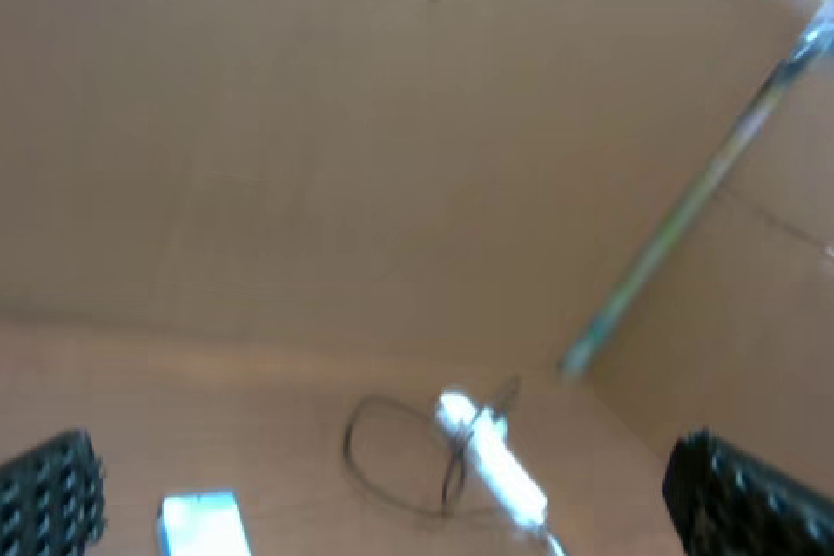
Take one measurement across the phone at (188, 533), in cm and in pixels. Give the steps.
True size ≈ 7.7 cm
Edge pixels: (159, 533), (244, 533)
Size in the image = 244 - 159 = 85 px
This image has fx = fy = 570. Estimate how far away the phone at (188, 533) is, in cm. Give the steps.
Distance = focal length × true size / size in the image = 570 × 7.7 / 85 = 51.6 cm
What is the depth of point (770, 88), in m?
0.949
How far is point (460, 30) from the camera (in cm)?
67.8
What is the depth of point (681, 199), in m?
1.027
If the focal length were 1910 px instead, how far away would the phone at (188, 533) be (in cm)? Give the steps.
Distance = focal length × true size / size in the image = 1910 × 7.7 / 85 = 173.0 cm
